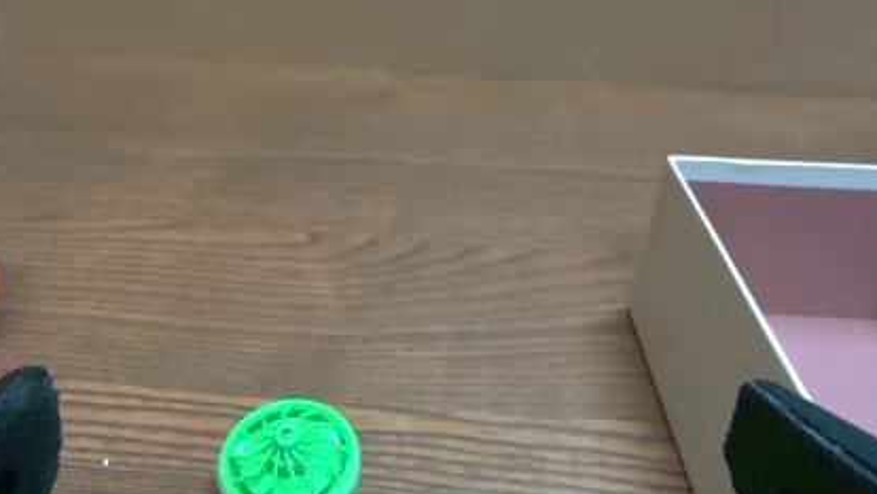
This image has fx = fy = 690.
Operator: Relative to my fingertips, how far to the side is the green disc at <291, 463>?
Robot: 3.8 centimeters to the left, roughly.
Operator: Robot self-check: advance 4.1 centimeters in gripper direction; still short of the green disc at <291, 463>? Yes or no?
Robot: yes
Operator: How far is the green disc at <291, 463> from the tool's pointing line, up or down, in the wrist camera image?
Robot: Roughly 13.1 centimeters down.
